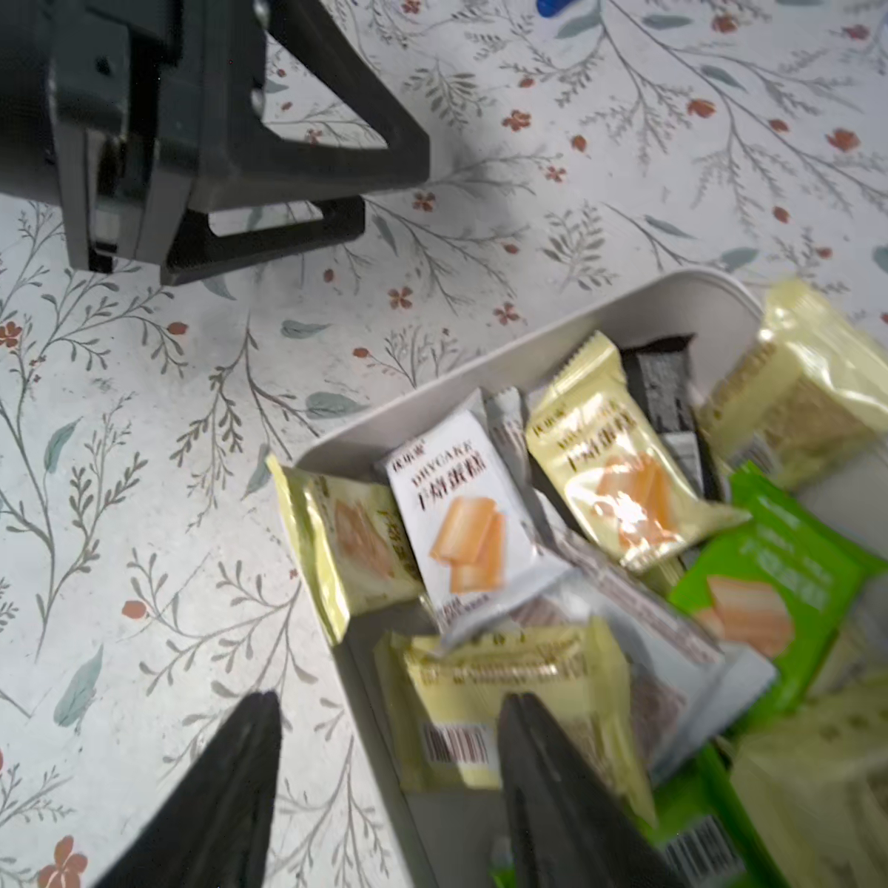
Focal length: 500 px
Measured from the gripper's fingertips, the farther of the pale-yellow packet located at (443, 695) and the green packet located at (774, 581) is the green packet.
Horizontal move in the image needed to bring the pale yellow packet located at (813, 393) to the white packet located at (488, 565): left.
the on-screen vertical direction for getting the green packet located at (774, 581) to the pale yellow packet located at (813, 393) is up
